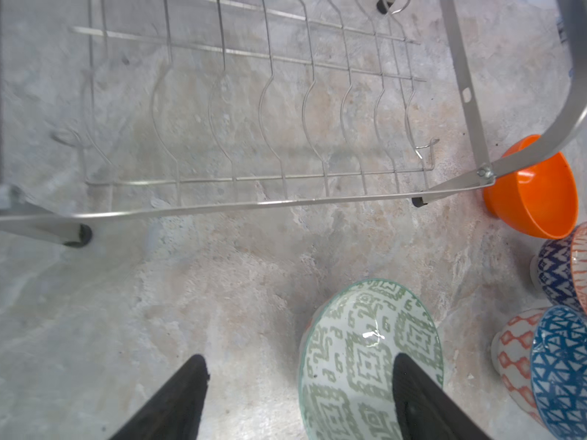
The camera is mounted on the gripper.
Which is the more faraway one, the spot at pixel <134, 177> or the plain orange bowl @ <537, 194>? the plain orange bowl @ <537, 194>
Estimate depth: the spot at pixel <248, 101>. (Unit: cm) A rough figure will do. about 23 cm
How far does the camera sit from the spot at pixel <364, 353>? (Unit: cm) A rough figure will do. about 23 cm
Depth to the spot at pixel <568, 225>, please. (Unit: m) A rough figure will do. about 0.27 m
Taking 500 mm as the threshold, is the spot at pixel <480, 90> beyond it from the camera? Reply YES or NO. NO
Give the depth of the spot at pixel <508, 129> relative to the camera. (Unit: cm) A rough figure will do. about 35 cm
